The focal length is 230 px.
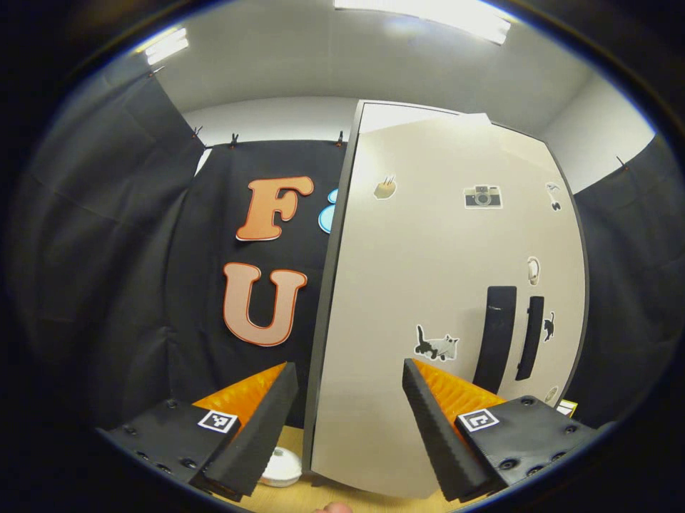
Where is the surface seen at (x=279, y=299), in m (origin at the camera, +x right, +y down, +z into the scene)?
(-0.210, 0.162, 0.725)

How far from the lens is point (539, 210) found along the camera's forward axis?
0.929 feet

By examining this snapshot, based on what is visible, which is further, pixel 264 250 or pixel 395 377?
pixel 264 250

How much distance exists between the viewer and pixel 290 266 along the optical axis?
0.757 metres

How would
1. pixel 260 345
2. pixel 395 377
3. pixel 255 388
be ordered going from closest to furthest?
pixel 255 388 → pixel 395 377 → pixel 260 345

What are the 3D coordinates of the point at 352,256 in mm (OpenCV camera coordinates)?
(15, -1, 327)

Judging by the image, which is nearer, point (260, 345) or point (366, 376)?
point (366, 376)

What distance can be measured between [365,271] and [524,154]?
457 millimetres

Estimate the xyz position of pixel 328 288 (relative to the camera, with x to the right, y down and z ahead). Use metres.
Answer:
(-0.020, 0.052, 0.325)

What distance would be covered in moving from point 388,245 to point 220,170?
93.7 cm

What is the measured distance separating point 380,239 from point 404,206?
0.226ft

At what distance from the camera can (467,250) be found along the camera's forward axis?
28.2 cm

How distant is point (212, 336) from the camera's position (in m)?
0.737

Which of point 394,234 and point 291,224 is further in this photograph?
point 291,224

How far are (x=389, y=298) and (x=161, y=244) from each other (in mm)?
857

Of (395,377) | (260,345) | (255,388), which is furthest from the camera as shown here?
(260,345)

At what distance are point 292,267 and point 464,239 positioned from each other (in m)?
0.583

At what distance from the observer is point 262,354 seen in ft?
2.336

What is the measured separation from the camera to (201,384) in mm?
675

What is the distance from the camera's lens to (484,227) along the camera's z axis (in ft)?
0.926

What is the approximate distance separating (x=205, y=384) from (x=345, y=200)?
975 millimetres

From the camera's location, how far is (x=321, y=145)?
874 millimetres

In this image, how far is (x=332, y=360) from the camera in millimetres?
296
